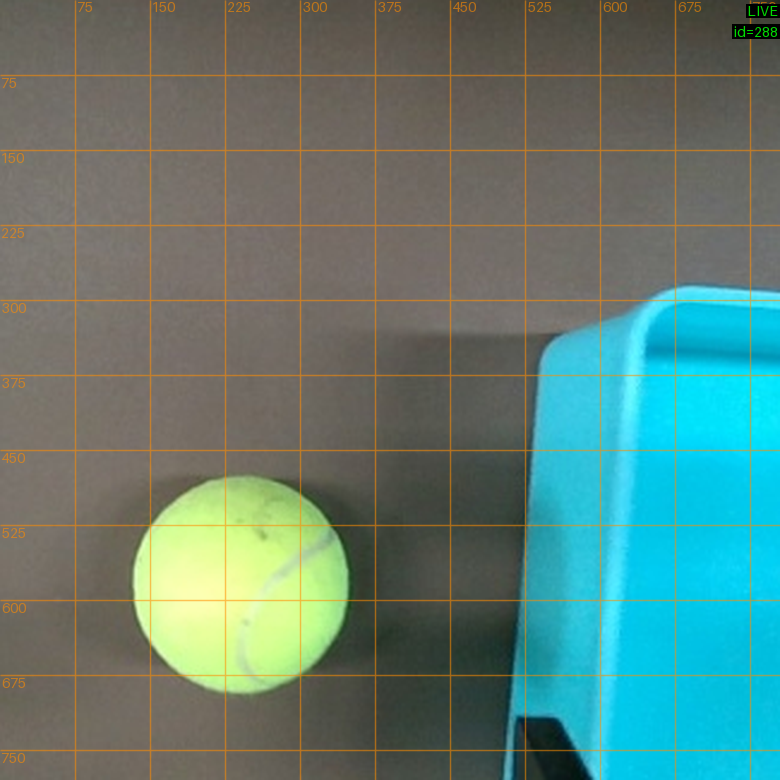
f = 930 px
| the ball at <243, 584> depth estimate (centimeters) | 26 |
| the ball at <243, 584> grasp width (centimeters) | 6 |
